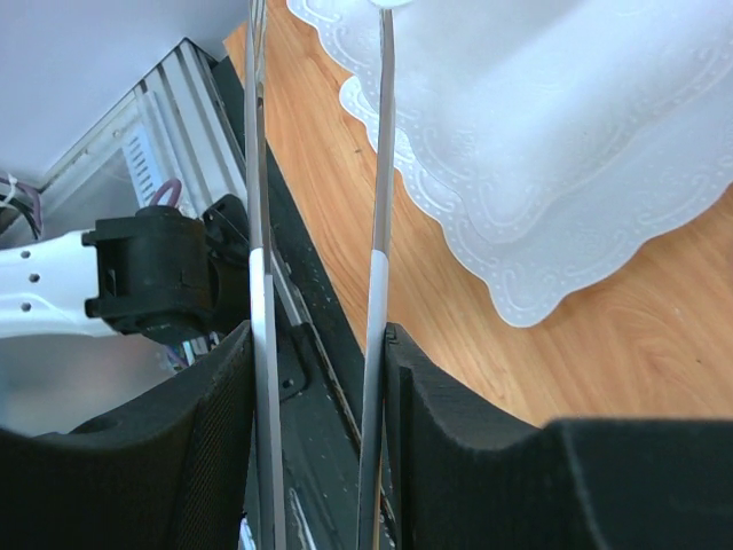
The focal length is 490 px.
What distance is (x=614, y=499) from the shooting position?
0.104 ft

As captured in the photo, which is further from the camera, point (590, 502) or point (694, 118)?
point (694, 118)

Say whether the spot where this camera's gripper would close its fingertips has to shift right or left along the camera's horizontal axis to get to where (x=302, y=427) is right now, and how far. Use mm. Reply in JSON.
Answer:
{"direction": "left", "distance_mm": 39}

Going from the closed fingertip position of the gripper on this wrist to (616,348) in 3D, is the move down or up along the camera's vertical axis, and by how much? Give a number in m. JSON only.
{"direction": "down", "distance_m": 0.027}

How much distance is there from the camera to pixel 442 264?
371 millimetres

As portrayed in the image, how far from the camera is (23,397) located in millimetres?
569

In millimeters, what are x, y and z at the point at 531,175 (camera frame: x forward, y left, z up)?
(221, -73, 44)

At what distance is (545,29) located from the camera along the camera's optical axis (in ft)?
0.758

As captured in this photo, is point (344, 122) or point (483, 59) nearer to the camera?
point (483, 59)

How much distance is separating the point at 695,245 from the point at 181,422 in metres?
0.326

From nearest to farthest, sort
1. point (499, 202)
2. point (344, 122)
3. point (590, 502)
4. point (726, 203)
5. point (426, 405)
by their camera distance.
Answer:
point (590, 502) → point (426, 405) → point (499, 202) → point (726, 203) → point (344, 122)

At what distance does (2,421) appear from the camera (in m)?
0.579

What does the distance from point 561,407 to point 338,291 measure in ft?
0.606

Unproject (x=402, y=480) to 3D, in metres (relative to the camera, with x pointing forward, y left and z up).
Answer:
(0.087, -0.006, -0.036)

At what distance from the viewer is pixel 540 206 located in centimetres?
21.4

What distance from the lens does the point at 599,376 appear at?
1.036 feet

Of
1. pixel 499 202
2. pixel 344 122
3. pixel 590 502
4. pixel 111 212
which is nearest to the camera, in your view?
pixel 590 502

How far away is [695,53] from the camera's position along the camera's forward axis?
19.6 centimetres

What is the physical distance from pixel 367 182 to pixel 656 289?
0.221m

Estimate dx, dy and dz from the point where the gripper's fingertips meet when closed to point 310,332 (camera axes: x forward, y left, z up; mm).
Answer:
(269, 35, -30)

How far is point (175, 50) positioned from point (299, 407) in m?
0.423

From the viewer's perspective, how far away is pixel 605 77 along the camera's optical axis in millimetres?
213

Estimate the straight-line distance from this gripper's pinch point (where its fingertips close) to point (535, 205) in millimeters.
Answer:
118

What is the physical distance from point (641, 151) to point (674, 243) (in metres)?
0.061

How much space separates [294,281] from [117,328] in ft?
0.521

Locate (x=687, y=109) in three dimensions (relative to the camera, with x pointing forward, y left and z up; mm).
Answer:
(310, -198, 102)

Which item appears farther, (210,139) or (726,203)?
(210,139)
